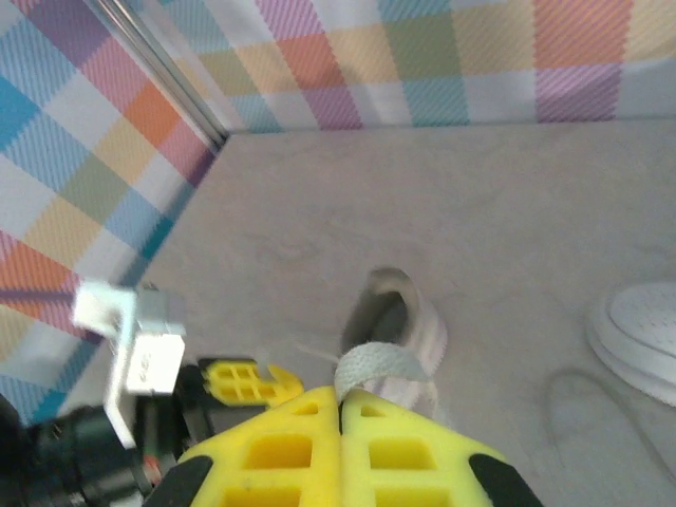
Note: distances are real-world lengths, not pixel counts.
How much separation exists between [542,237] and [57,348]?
2.393 ft

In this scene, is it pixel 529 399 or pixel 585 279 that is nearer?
pixel 529 399

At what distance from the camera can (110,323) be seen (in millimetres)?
220

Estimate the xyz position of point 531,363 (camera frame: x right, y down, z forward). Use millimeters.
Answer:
(191, 105, 397)

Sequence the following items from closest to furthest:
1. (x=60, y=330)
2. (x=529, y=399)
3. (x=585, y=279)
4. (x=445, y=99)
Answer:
(x=529, y=399) < (x=585, y=279) < (x=445, y=99) < (x=60, y=330)

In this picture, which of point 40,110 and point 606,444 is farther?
point 40,110

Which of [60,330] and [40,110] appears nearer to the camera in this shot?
[40,110]

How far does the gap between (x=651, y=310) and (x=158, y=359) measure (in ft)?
1.200

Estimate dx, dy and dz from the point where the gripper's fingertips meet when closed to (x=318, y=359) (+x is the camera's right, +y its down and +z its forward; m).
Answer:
(-0.019, 0.088, 0.397)

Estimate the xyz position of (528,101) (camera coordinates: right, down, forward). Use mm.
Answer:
(253, -198, 533)

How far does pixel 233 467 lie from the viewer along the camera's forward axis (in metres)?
0.062

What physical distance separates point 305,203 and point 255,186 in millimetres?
124

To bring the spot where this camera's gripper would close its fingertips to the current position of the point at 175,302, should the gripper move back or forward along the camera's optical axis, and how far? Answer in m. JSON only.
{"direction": "forward", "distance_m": 0.126}

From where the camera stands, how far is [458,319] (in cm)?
44.8

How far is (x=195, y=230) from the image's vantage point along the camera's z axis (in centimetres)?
71.4

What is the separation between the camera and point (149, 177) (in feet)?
2.508

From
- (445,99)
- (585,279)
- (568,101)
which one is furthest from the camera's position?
(445,99)

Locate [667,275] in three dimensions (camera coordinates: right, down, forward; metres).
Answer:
(0.318, 0.019, 0.391)

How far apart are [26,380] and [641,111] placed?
3.028 ft

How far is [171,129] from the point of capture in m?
0.790

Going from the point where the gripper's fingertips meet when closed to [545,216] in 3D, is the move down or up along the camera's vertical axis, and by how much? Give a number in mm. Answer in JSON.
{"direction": "up", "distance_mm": 80}

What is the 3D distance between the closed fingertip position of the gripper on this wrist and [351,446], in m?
0.026

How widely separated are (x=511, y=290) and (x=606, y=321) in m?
0.102

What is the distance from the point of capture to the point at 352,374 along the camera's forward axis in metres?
0.088

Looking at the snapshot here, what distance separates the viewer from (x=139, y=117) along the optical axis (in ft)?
2.403

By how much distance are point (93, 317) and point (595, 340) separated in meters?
0.395

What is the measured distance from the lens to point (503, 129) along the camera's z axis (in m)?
0.566
